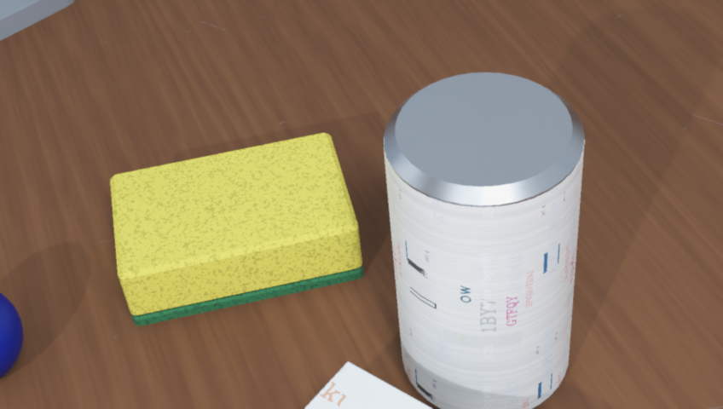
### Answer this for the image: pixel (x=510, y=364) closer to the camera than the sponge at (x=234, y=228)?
Yes

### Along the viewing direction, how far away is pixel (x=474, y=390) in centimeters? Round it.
42

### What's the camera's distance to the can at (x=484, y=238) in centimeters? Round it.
36

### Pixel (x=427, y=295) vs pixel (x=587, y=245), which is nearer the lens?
pixel (x=427, y=295)

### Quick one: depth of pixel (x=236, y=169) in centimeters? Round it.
50

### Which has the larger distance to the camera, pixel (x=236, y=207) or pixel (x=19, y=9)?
pixel (x=19, y=9)

